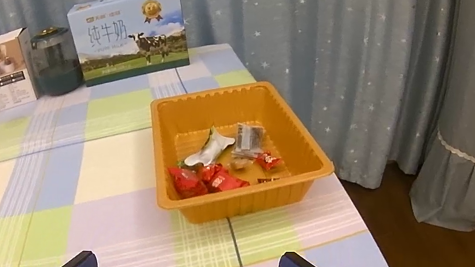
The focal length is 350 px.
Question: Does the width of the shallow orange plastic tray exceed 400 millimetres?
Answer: Nope

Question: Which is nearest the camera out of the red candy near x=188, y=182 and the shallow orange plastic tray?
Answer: The red candy

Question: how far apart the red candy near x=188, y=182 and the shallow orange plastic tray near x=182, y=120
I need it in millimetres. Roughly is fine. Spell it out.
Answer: One hundred ninety-six millimetres

